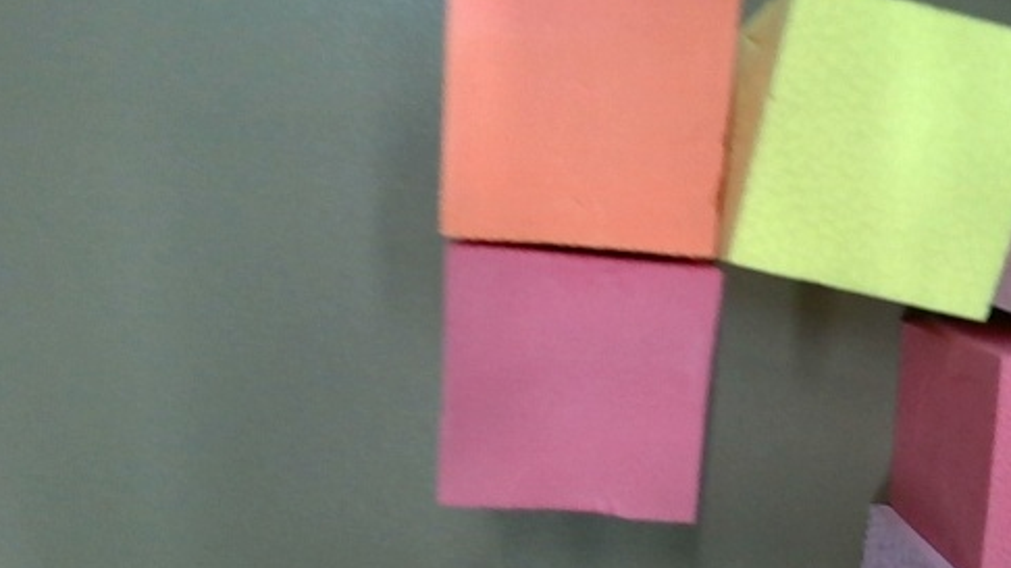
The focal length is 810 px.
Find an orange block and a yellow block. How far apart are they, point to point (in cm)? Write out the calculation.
Orange block: at (589, 48), depth ≈ 15.9 cm
Yellow block: at (891, 127), depth ≈ 16.2 cm
Offset across the image ≈ 6.3 cm
Depth offset = 16.2 - 15.9 = 0.3 cm
Total distance = √(offset across the image² + depth offset²) = √(6.3² + 0.3²) = 6.3 cm
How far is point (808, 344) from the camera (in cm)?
24.2
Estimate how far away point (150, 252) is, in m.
0.225
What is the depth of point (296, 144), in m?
0.221
